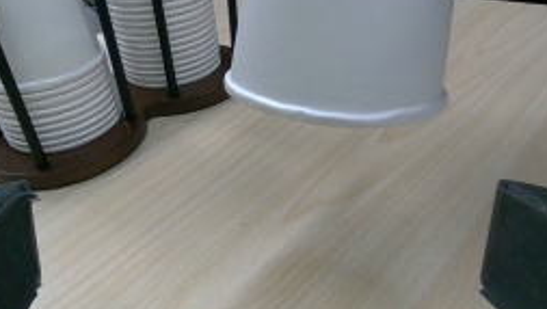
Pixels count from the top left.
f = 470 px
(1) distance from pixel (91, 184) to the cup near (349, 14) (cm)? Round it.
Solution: The 3D distance between pixel (91, 184) and the cup near (349, 14) comes to 19 centimeters.
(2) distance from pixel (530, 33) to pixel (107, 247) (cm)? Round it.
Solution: The 3D distance between pixel (530, 33) and pixel (107, 247) comes to 36 centimeters.
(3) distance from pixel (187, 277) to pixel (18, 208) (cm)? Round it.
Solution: The 3D distance between pixel (187, 277) and pixel (18, 208) comes to 13 centimeters.
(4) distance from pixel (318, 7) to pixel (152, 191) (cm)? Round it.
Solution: The 3D distance between pixel (318, 7) and pixel (152, 191) comes to 15 centimeters.
